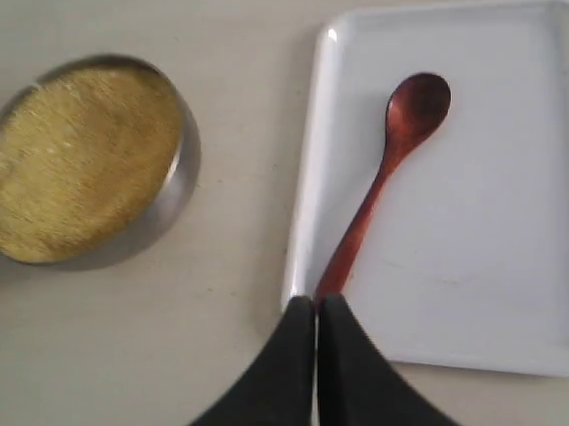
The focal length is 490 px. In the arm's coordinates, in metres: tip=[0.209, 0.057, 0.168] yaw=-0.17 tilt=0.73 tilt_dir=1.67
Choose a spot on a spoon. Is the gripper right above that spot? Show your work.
Spoon: at (419, 103)
Spot straight below the gripper: (383, 360)
Error right in the image ≈ 0.029 m
Error up in the image ≈ 0.171 m
Image right, in the arm's axes = (cos(yaw), sin(yaw)) = (cos(-0.17), sin(-0.17)) = (0.986, -0.169)
Image up, in the arm's axes = (-sin(yaw), cos(yaw)) = (0.169, 0.986)
Move = error right × image right + error up × image up = 0.029 × (0.986, -0.169) + 0.171 × (0.169, 0.986) = (0.057, 0.164) m
Goal = tip + move = (0.209, 0.057) + (0.057, 0.164) = (0.266, 0.221) m
Distance to move = √(0.057² + 0.164²) = 0.174 m
Lined up (within 0.02 m)? 0.174 ≥ 0.02, so no
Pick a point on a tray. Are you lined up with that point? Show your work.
Tray: at (493, 265)
Spot straight below the gripper: (383, 360)
Error right in the image ≈ 0.068 m
Error up in the image ≈ 0.055 m
Image right, in the arm's axes = (cos(yaw), sin(yaw)) = (cos(-0.17), sin(-0.17)) = (0.986, -0.169)
Image up, in the arm's axes = (-sin(yaw), cos(yaw)) = (0.169, 0.986)
Move = error right × image right + error up × image up = 0.068 × (0.986, -0.169) + 0.055 × (0.169, 0.986) = (0.076, 0.043) m
Goal = tip + move = (0.209, 0.057) + (0.076, 0.043) = (0.285, 0.100) m
Distance to move = √(0.076² + 0.043²) = 0.087 m
Lined up (within 0.02 m)? 0.087 ≥ 0.02, so no
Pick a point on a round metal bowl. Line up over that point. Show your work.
Round metal bowl: at (161, 213)
Spot straight below the gripper: (383, 360)
Error right in the image ≈ -0.124 m
Error up in the image ≈ 0.080 m
Image right, in the arm's axes = (cos(yaw), sin(yaw)) = (cos(-0.17), sin(-0.17)) = (0.986, -0.169)
Image up, in the arm's axes = (-sin(yaw), cos(yaw)) = (0.169, 0.986)
Move = error right × image right + error up × image up = -0.124 × (0.986, -0.169) + 0.080 × (0.169, 0.986) = (-0.109, 0.100) m
Goal = tip + move = (0.209, 0.057) + (-0.109, 0.100) = (0.100, 0.157) m
Distance to move = √((-0.109)² + 0.100²) = 0.148 m
Lined up before moving (within 0.02 m)? 0.148 ≥ 0.02, so no
